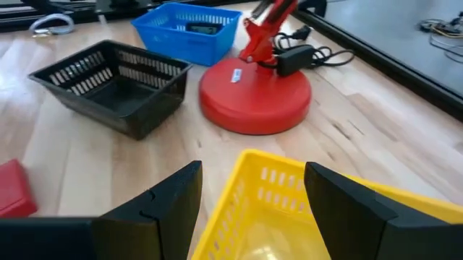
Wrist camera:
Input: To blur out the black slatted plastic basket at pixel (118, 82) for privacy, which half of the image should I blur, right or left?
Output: left
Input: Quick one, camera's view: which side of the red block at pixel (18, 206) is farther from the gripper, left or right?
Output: left
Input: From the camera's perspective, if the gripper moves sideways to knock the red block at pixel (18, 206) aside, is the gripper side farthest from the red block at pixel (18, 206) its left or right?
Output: right
